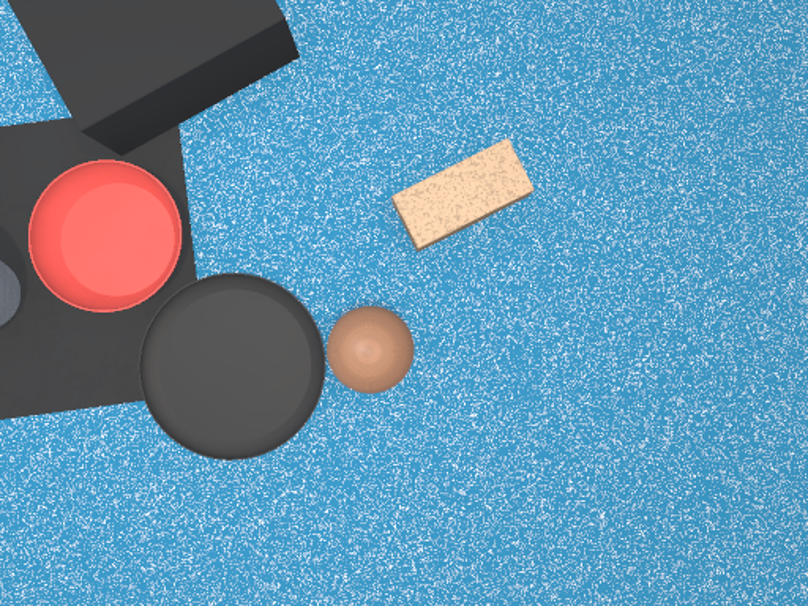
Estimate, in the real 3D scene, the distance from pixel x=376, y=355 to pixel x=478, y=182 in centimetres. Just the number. 16
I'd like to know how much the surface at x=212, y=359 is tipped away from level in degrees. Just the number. 0
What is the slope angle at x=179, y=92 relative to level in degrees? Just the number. 90
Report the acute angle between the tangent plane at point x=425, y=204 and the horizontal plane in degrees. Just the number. 0
